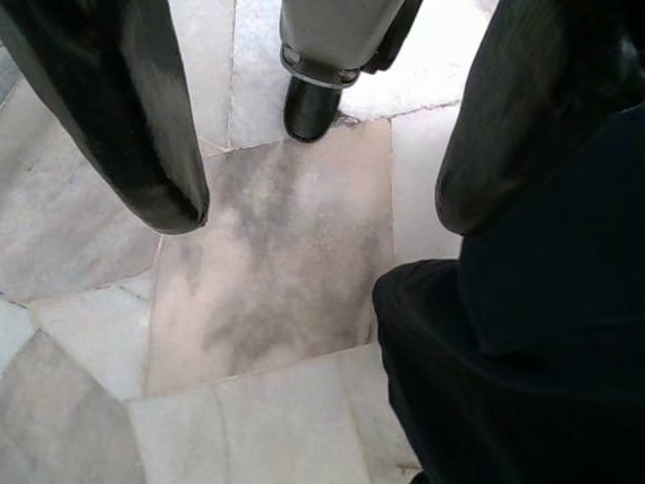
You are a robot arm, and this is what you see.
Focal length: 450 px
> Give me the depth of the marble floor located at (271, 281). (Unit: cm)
Estimated at 65.2 cm.
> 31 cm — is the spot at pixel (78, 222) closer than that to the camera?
no
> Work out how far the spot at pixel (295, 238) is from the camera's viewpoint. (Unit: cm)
That's 65.2 cm.
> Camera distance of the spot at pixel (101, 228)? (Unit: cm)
The camera is 63.0 cm from the spot at pixel (101, 228).
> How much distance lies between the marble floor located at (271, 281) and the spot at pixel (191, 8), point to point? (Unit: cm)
Roughly 39.6 cm in a straight line.
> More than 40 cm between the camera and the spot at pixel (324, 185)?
yes
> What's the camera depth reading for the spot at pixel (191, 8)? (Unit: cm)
The camera is 62.3 cm from the spot at pixel (191, 8).
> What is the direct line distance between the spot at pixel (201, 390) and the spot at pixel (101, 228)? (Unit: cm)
27.4 cm or so.
